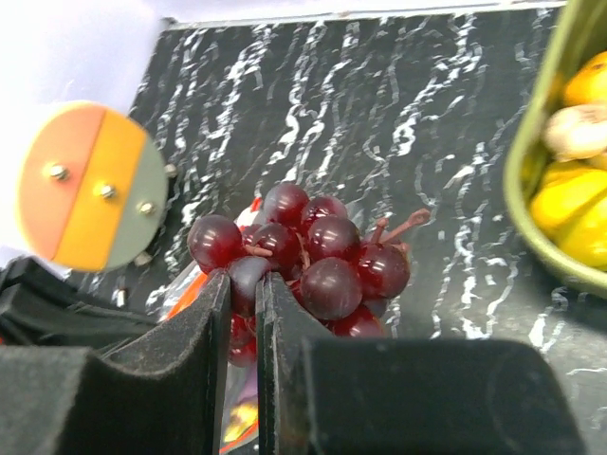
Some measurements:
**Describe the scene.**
A black gripper is holding a bunch of dark red grapes above a black surface with white veins. Part of a green container with yellow items inside is at the right. At the left is a round object with orange, yellow and grey-green sections and metal studs.

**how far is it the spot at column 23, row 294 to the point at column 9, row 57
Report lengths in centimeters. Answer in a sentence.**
It comes to 58.6 cm.

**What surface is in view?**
It is a black marble-patterned surface with white veins.

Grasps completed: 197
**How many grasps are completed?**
197 grasps

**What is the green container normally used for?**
Holding items such as food

